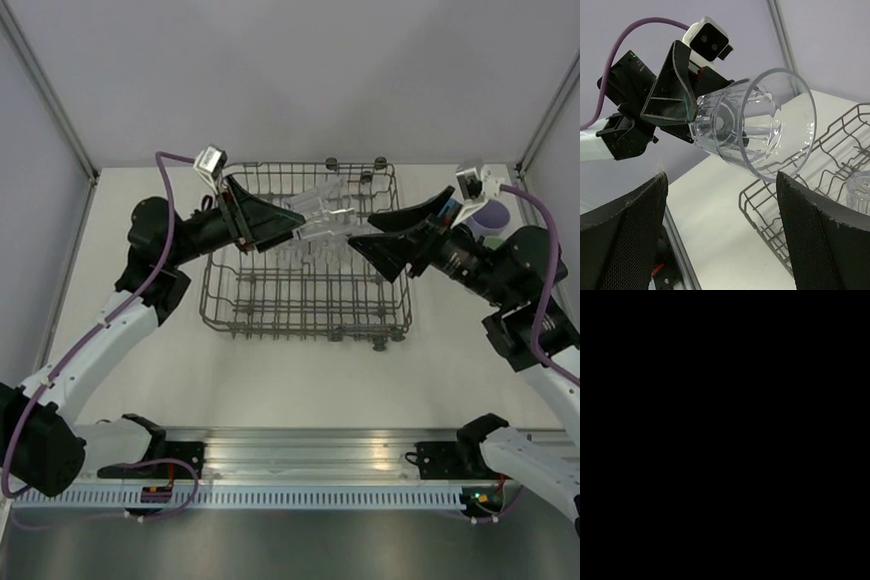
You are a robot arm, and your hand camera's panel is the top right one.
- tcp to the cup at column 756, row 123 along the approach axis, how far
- 0.065 m ahead.
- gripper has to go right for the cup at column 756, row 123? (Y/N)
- Y
